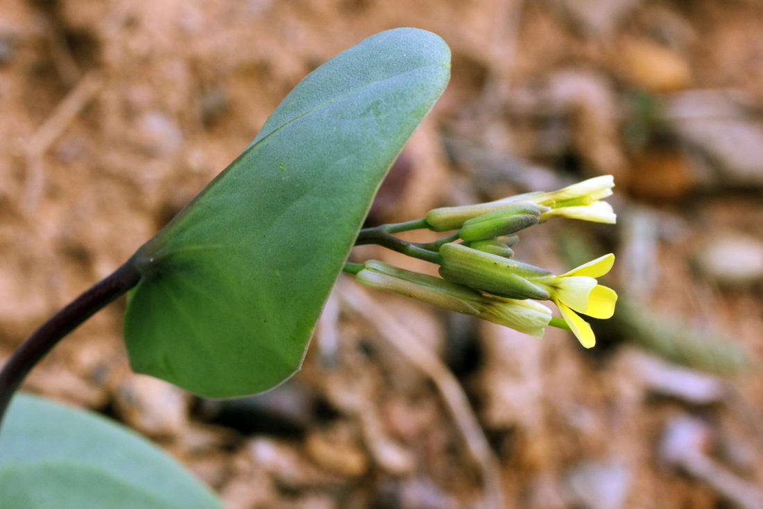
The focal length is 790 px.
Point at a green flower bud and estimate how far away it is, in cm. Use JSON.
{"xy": [456, 298], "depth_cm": 6.8}
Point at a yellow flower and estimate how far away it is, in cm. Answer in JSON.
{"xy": [542, 201], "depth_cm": 7.1}
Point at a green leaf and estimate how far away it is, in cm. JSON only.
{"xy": [280, 224], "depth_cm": 6.3}
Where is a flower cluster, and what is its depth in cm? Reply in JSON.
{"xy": [506, 276], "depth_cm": 6.5}
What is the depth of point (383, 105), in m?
0.062
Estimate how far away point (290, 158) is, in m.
0.064
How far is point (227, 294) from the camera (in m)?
0.069
